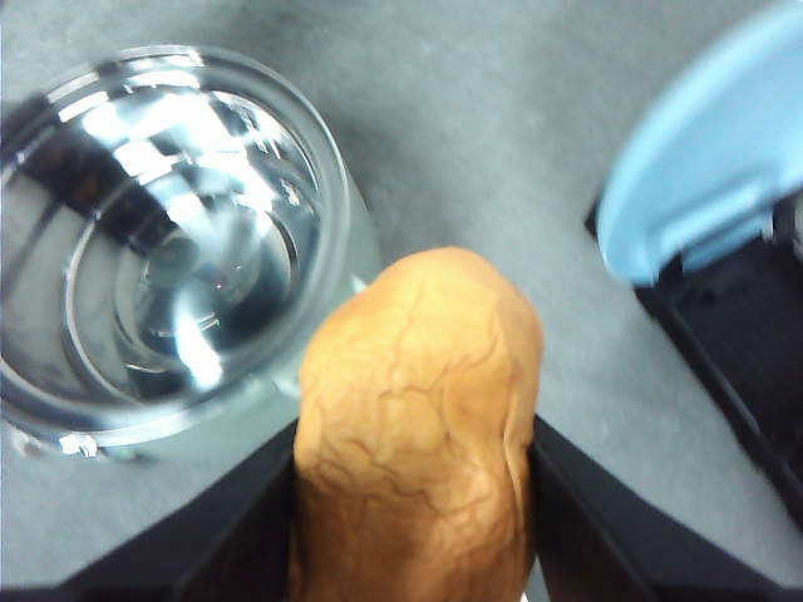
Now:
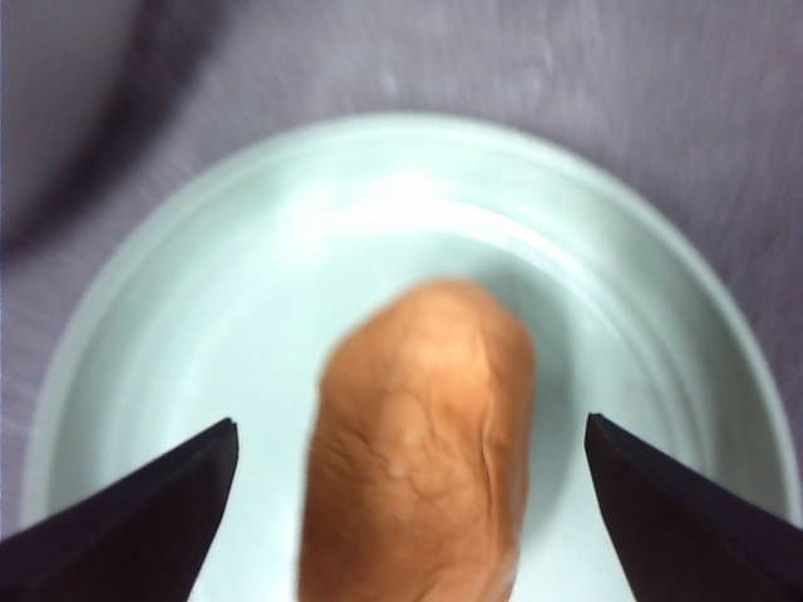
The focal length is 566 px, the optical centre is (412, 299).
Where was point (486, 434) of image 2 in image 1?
moved
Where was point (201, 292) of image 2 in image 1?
hidden
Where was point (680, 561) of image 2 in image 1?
on the gripper
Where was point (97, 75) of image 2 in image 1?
hidden
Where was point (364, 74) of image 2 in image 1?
hidden
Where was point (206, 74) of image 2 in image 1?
hidden
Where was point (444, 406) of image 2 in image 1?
moved
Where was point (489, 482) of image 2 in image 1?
moved
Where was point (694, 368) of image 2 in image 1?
out of view
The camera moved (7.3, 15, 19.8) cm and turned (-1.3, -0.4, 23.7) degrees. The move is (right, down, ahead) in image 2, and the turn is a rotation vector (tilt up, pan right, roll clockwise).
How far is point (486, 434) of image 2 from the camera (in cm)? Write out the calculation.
Match in image 1: it moved, so can't triangulate
Estimated depth ≈ 11.6 cm
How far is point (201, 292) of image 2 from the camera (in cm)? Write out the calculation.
Match in image 1: hidden, so can't triangulate
Estimated depth ≈ 18.3 cm
